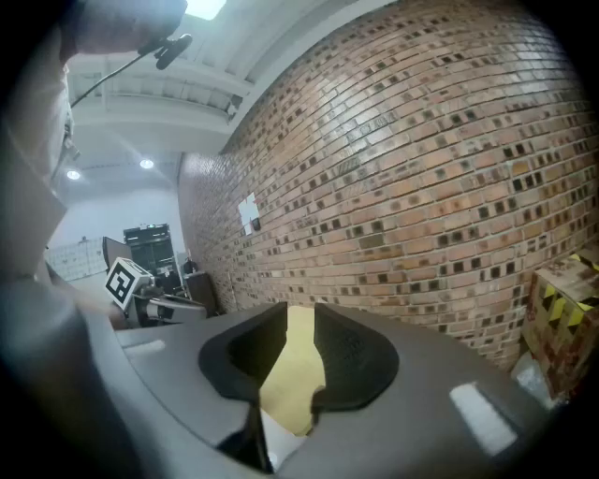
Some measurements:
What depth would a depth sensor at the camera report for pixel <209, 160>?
178 centimetres.
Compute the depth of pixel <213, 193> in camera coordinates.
173 centimetres.
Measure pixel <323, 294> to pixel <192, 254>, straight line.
454 centimetres.
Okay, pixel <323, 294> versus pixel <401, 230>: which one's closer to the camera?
Pixel <401, 230>.
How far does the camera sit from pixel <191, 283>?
218 centimetres.
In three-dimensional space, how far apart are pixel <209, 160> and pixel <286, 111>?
165 centimetres.
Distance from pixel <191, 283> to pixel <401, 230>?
309 centimetres.
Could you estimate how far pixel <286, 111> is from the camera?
77 centimetres.
